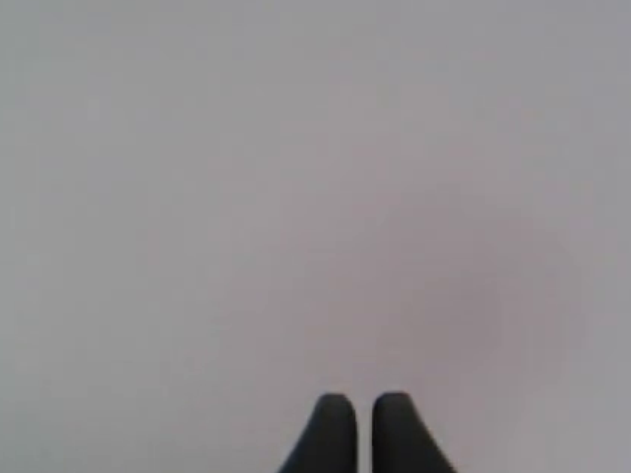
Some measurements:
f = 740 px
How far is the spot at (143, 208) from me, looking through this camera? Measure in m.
0.521

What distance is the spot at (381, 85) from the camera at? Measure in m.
0.481

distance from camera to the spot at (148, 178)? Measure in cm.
51.5

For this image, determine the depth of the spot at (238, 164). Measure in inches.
19.9

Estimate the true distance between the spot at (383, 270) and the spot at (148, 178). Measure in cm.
17.2

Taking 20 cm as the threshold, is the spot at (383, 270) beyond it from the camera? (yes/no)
Yes

